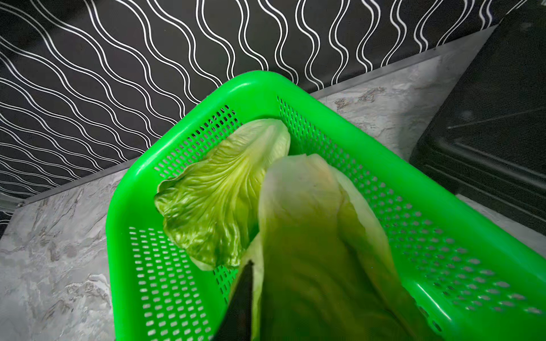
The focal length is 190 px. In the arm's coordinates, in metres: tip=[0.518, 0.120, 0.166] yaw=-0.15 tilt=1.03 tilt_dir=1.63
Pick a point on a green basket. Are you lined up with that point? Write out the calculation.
Green basket: at (473, 276)
Going straight down, the gripper lands at: (266, 276)
Offset right in the picture ~ 0.118 m
Offset up in the picture ~ 0.003 m
Picture right, in the arm's axes = (cos(yaw), sin(yaw)) = (cos(-0.15), sin(-0.15)) = (0.989, -0.149)
Picture up, in the arm's axes = (-sin(yaw), cos(yaw)) = (0.149, 0.989)
Move = offset right * picture right + offset up * picture up = 0.118 * (0.989, -0.149) + 0.003 * (0.149, 0.989) = (0.117, -0.015) m
Goal = tip + move = (0.518, 0.120) + (0.117, -0.015) = (0.635, 0.105) m
Distance to move = sqrt(0.117**2 + (-0.015)**2) = 0.118 m
Lined up (within 0.02 m)? 0.118 >= 0.02, so no
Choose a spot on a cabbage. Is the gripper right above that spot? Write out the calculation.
Cabbage: at (205, 201)
Going straight down, the gripper lands at: (266, 276)
Offset right in the picture ~ -0.073 m
Offset up in the picture ~ 0.059 m
Picture right, in the arm's axes = (cos(yaw), sin(yaw)) = (cos(-0.15), sin(-0.15)) = (0.989, -0.149)
Picture up, in the arm's axes = (-sin(yaw), cos(yaw)) = (0.149, 0.989)
Move = offset right * picture right + offset up * picture up = -0.073 * (0.989, -0.149) + 0.059 * (0.149, 0.989) = (-0.063, 0.069) m
Goal = tip + move = (0.518, 0.120) + (-0.063, 0.069) = (0.455, 0.189) m
Distance to move = sqrt((-0.063)**2 + 0.069**2) = 0.093 m
Lined up (within 0.02 m)? 0.093 >= 0.02, so no
